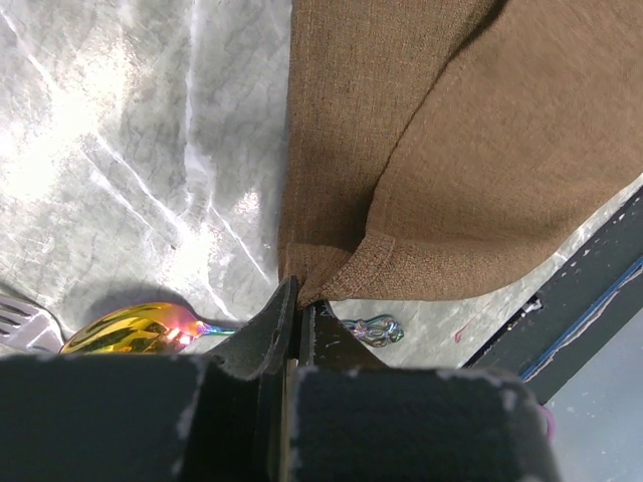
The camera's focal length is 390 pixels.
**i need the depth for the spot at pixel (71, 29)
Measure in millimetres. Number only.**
156

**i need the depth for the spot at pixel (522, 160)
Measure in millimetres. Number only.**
233

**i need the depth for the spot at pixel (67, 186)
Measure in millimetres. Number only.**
178

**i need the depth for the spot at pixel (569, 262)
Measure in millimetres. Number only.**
312

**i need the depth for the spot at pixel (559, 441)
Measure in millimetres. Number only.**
420

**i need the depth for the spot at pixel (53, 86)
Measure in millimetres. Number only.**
162

